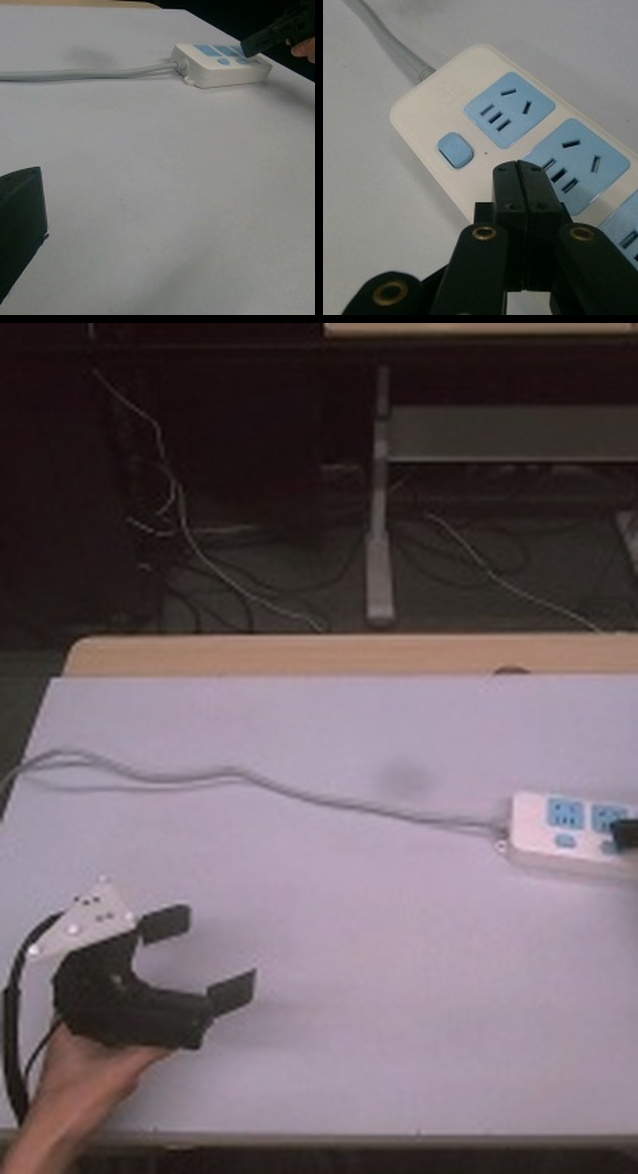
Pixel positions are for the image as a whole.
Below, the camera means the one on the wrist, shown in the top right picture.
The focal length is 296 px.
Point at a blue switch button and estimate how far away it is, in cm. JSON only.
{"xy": [456, 148], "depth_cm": 13.7}
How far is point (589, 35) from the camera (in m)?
0.188
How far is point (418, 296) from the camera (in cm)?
5.6
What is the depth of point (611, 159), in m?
0.121
